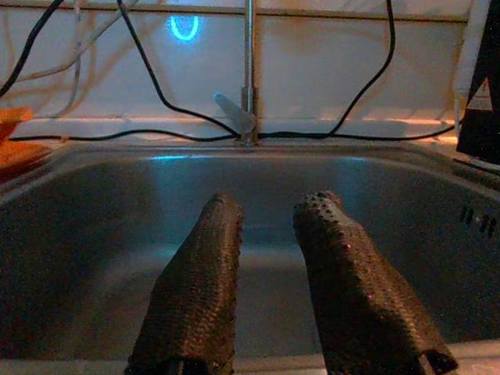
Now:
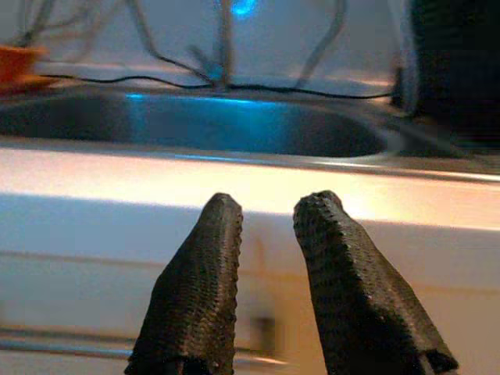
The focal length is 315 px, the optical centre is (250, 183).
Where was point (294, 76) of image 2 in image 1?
[329, 118]
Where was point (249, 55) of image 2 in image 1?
[277, 98]
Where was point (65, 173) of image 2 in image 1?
out of view
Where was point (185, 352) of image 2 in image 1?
on the gripper
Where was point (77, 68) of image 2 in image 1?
[64, 125]
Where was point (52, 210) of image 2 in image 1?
out of view
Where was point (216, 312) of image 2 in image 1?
on the gripper
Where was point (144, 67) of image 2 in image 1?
[149, 119]
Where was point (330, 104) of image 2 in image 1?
[386, 152]
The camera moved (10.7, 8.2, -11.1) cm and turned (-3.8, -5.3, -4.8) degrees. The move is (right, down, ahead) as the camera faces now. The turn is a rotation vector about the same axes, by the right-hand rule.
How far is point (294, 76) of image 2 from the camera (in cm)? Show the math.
In image 1: (329, 118)
Lens distortion: small
Without the rotation = (329, 118) rotated by (3.8, 5.3, 4.8) degrees = (369, 102)
Disparity in x = 369 - 294 = 75 px
Pixels from centre = 369 - 250 = 119 px
Depth = (focal length × move right - pixels from centre × move ahead) / disparity = (315 × 10.7 - 119 × (-11.1)) / 75 = (3370.5 - (-1320.9)) / 75 = 4691.4 / 75 = 62.6 cm
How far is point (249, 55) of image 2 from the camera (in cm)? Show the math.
In image 1: (277, 98)
Lens distortion: small
Without the rotation = (277, 98) rotated by (3.8, 5.3, 4.8) degrees = (316, 78)
Disparity in x = 316 - 249 = 67 px
Pixels from centre = 316 - 250 = 66 px
Depth = (focal length × move right - pixels from centre × move ahead) / disparity = (315 × 10.7 - 66 × (-11.1)) / 67 = (3370.5 - (-732.6)) / 67 = 4103.1 / 67 = 61.2 cm
